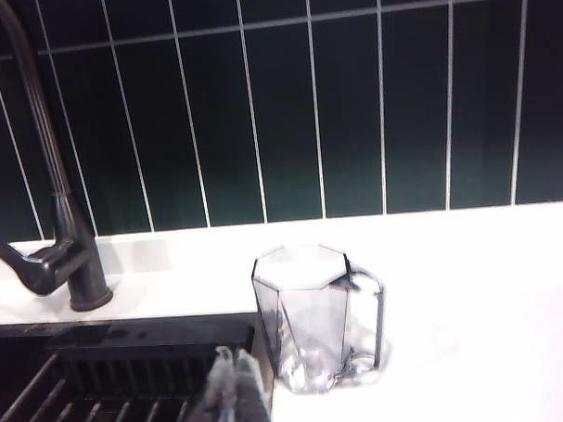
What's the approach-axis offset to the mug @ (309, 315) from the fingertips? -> about 16.3 cm
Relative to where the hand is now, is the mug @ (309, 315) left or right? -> right
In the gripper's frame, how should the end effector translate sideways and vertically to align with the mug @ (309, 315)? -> 3.2 cm right, then 15.5 cm down
